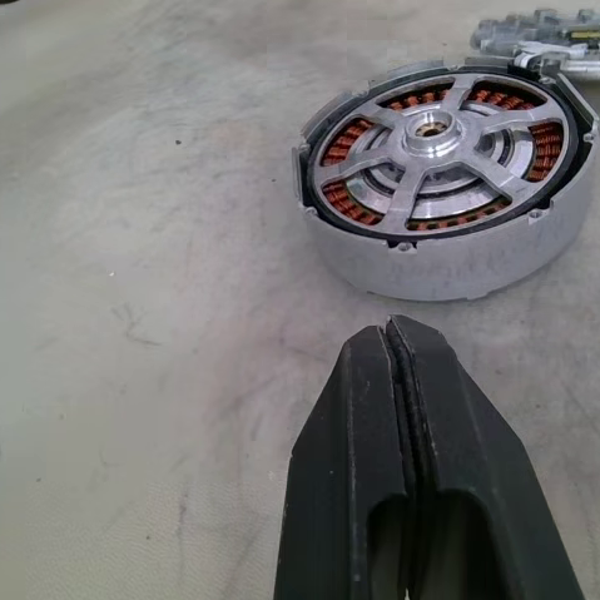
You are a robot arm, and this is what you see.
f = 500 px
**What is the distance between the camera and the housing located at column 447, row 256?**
About 5.3 in from the camera.

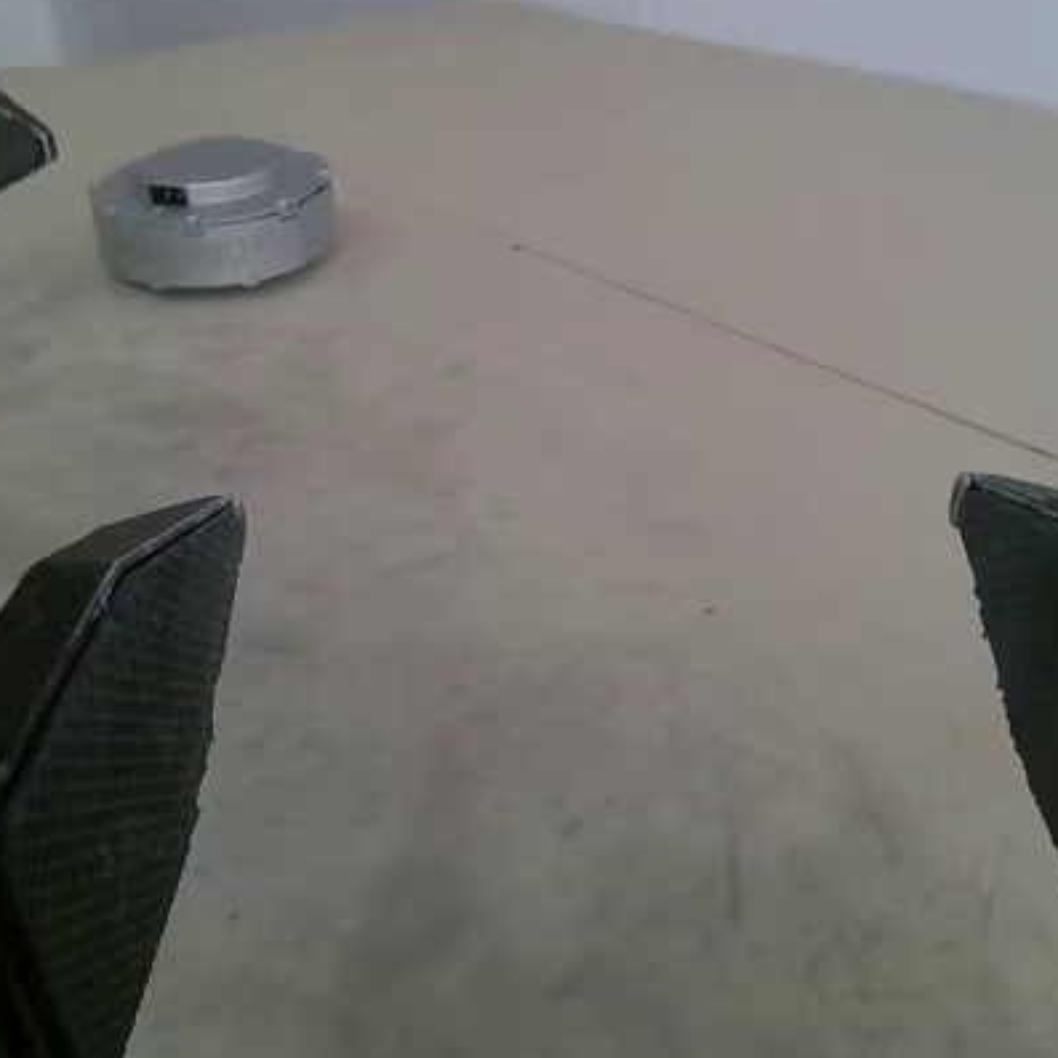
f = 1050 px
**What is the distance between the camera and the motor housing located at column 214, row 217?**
About 15.2 in from the camera.

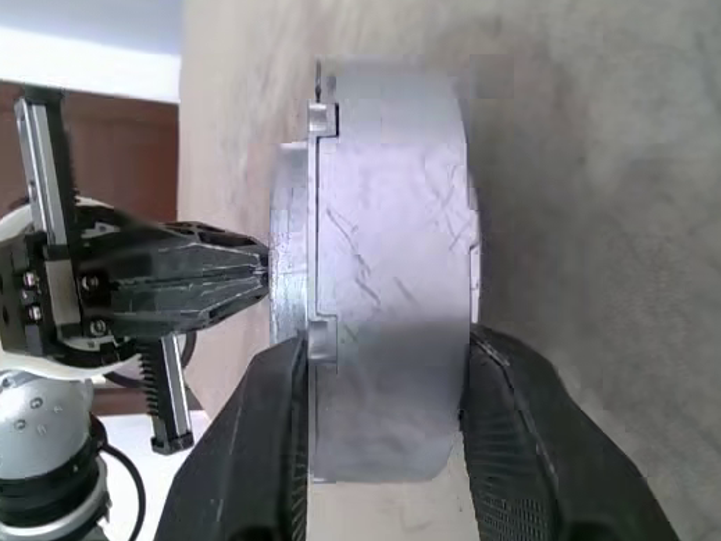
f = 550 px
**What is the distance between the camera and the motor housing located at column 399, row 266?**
About 3.4 in from the camera.

